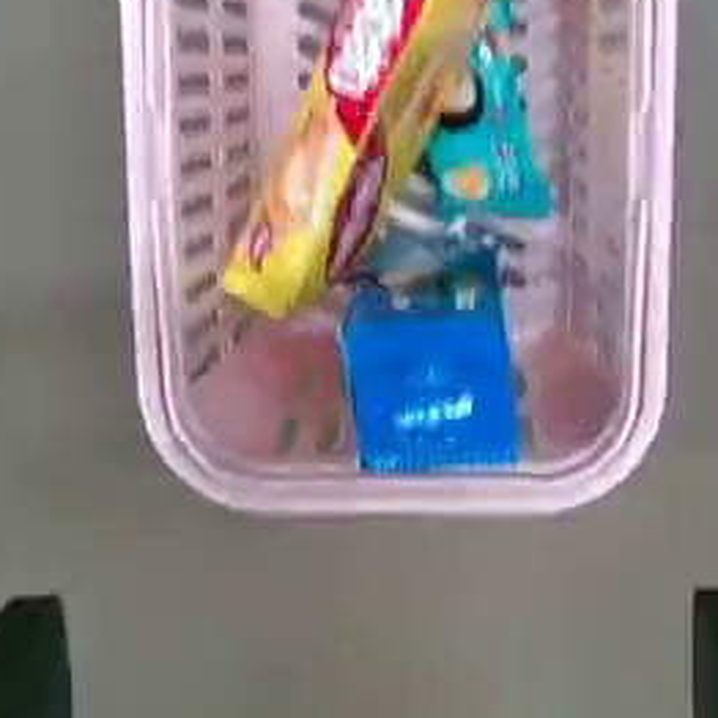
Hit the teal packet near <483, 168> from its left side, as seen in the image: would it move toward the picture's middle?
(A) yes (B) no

(B) no

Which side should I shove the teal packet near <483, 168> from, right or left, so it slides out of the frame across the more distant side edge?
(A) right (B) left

(A) right

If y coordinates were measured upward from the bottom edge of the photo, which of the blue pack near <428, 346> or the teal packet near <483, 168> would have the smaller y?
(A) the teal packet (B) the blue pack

(B) the blue pack

